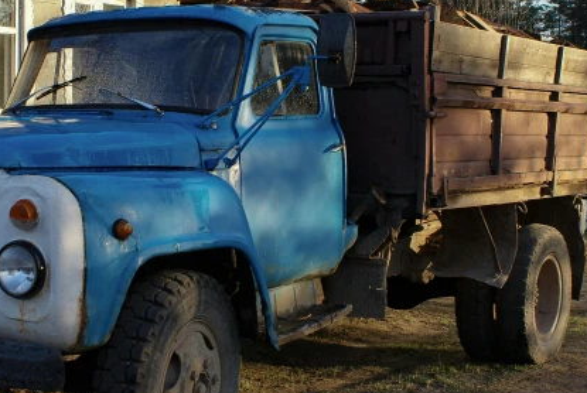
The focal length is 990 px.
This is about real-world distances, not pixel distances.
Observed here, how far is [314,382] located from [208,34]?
257 cm

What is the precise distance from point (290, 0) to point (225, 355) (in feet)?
11.5

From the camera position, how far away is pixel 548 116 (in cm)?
743

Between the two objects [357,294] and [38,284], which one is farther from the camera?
[357,294]

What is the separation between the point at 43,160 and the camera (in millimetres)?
4059

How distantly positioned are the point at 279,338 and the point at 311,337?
3056 millimetres

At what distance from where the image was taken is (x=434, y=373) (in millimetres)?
6902

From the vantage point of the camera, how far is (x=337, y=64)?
491 cm

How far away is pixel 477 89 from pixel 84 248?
137 inches

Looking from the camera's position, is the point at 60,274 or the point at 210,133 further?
the point at 210,133

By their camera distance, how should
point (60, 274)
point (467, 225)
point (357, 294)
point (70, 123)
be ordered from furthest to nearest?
point (467, 225) → point (357, 294) → point (70, 123) → point (60, 274)

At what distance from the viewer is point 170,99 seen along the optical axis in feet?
16.5

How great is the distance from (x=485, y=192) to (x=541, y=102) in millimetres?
998

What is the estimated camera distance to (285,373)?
679cm

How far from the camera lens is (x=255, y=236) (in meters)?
5.01

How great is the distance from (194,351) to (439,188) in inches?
86.5

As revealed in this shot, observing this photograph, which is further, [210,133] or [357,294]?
[357,294]

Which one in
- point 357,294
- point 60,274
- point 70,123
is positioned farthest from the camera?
point 357,294

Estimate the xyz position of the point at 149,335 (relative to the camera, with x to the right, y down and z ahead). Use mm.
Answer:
(-589, 568, 4052)

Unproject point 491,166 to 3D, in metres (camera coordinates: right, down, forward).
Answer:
(1.32, -0.20, 6.70)

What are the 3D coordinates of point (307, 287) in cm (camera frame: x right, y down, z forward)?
(8, 51, 565)

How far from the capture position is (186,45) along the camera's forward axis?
17.1 ft

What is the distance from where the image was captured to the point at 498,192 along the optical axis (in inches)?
269
